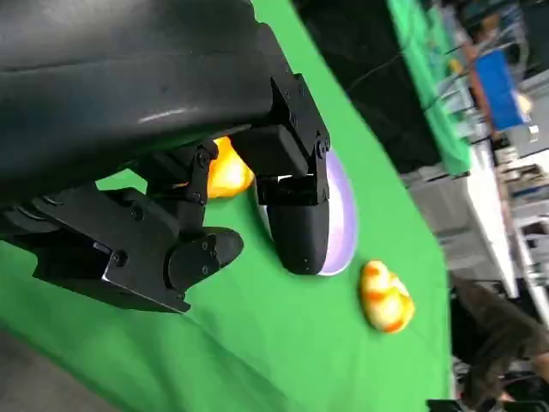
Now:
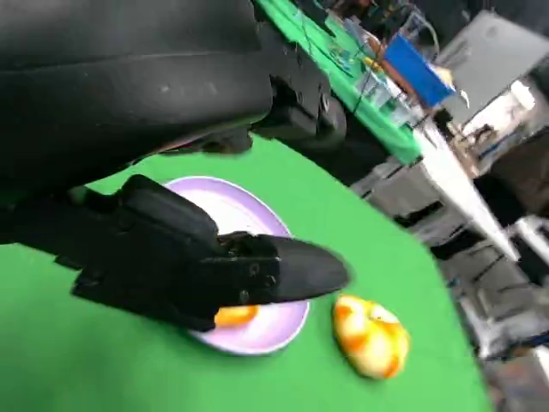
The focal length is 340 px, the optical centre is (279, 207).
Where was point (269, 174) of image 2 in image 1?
[343, 140]
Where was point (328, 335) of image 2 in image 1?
[354, 285]
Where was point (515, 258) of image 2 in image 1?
[513, 295]
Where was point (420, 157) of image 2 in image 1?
[467, 173]
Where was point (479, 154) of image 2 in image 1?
[513, 192]
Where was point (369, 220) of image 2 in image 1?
[406, 210]
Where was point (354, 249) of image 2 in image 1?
[389, 229]
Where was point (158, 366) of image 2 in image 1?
[245, 252]
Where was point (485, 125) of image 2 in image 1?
[534, 166]
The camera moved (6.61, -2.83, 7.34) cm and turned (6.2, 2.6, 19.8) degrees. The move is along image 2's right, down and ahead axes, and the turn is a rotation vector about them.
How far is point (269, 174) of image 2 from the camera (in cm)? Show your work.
Match in image 1: (343, 140)
Lens distortion: small
With the camera's turn undone = (343, 140) rotated by (-6.2, -2.6, -19.8) degrees = (307, 163)
Disparity in x = 307 - 269 = 38 px
Pixels from centre = 307 - 279 = 28 px
Depth = (focal length × move right - pixels from centre × move ahead) / disparity = (340 × 6.61 - 28 × 7.34) / 38 = (2247.4 - 205.52) / 38 = 2041.88 / 38 = 53.7 cm
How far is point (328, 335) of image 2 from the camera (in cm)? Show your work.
Match in image 1: (354, 285)
Lens distortion: small
With the camera's turn undone = (354, 285) rotated by (-6.2, -2.6, -19.8) degrees = (369, 295)
Disparity in x = 369 - 328 = 41 px
Pixels from centre = 369 - 279 = 90 px
Depth = (focal length × move right - pixels from centre × move ahead) / disparity = (340 × 6.61 - 90 × 7.34) / 41 = (2247.4 - 660.6) / 41 = 1586.8 / 41 = 38.7 cm
